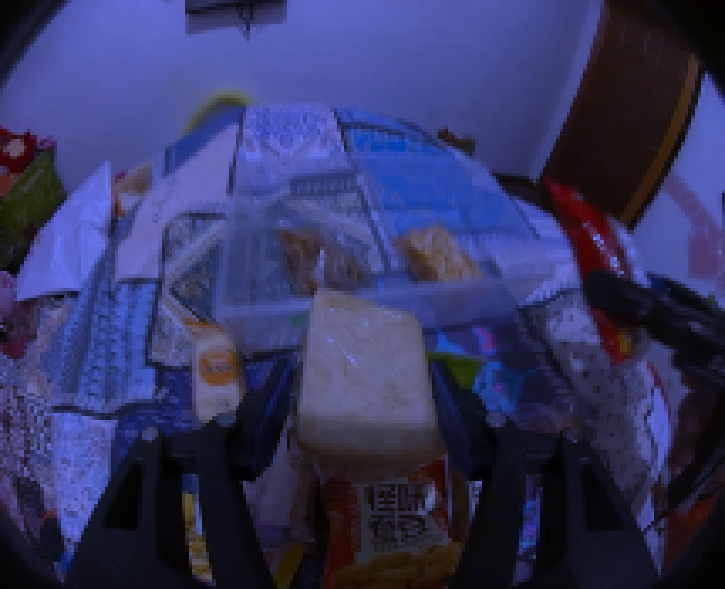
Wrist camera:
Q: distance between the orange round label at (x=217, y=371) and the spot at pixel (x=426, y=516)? Around 0.162 m
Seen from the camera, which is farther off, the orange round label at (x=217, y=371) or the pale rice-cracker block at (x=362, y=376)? The orange round label
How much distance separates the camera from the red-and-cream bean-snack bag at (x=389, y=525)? Around 0.110 m
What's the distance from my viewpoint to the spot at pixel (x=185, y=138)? Around 0.439 m
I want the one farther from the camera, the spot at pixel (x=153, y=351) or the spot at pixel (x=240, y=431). The spot at pixel (x=153, y=351)
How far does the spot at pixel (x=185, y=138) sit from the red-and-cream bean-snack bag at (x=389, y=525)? Around 0.688 m
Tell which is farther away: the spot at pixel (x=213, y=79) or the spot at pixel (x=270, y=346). The spot at pixel (x=213, y=79)
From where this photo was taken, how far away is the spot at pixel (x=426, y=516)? Around 0.117 m
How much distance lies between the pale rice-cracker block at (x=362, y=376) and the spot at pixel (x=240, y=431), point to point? Around 0.047 m
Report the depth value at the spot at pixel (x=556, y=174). Around 1.557 m
